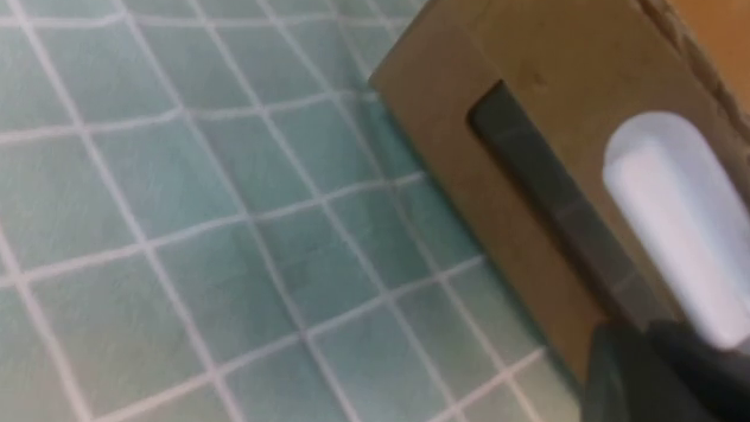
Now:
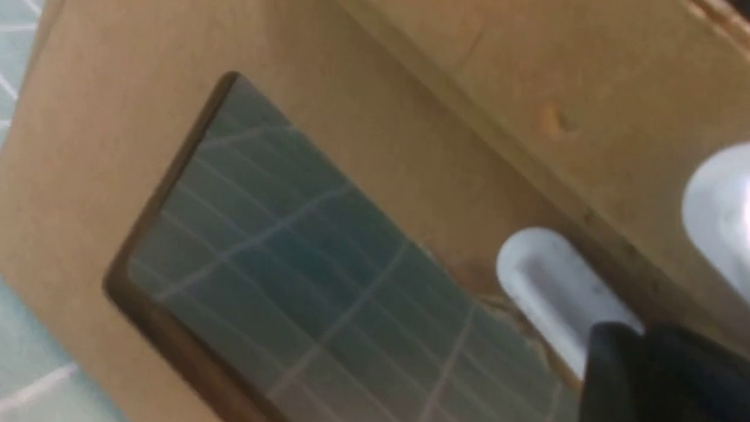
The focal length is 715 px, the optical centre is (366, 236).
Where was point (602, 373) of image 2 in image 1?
on the gripper
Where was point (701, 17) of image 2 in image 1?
moved
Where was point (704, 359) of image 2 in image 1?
on the gripper
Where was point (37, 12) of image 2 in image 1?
out of view
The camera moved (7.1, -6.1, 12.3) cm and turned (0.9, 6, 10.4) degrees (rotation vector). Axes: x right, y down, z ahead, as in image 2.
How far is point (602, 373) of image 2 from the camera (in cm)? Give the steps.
Same point in image 1: it moves with the camera, so can't triangulate
Depth ≈ 10.4 cm
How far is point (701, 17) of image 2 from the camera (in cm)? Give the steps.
Same point in image 1: it moved, so can't triangulate
Depth ≈ 10.3 cm
